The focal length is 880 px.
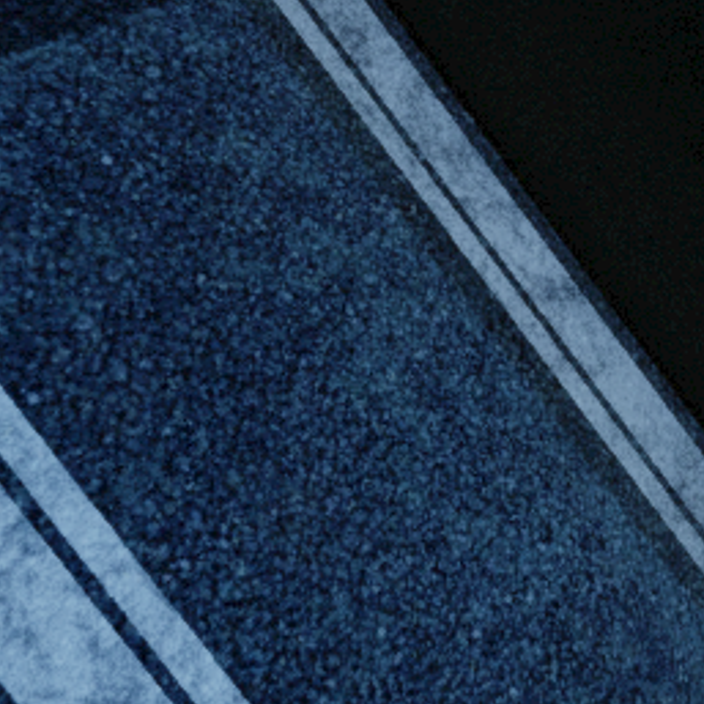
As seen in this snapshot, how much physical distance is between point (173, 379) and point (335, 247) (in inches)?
52.0

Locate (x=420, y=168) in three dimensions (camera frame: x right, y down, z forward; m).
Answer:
(0.48, -1.24, 5.77)

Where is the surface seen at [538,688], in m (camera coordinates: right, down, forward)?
(1.06, 1.86, 4.93)

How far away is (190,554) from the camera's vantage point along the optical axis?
14.0 feet

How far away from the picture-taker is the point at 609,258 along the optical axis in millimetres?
6011

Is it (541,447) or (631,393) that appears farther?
(631,393)

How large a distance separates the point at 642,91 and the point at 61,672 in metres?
4.39

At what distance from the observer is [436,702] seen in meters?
4.62

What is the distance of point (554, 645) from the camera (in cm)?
507

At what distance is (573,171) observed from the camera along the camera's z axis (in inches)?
229

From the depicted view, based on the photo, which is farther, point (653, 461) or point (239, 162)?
point (653, 461)

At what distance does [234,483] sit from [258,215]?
1551mm

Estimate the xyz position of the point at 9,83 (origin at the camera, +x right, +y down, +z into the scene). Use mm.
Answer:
(-1740, -1397, 4586)

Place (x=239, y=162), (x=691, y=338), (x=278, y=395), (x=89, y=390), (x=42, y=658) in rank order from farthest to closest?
(x=691, y=338), (x=239, y=162), (x=278, y=395), (x=89, y=390), (x=42, y=658)

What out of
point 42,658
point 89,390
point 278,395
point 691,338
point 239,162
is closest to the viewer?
point 42,658

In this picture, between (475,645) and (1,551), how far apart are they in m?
2.46

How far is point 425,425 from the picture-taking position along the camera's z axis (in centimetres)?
513

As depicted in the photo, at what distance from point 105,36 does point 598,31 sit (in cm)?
290

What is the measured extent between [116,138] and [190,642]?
2604mm

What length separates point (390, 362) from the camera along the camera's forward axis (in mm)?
5154

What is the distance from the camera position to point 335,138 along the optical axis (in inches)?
217

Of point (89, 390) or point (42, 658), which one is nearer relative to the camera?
point (42, 658)

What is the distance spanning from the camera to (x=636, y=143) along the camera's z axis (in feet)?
17.7
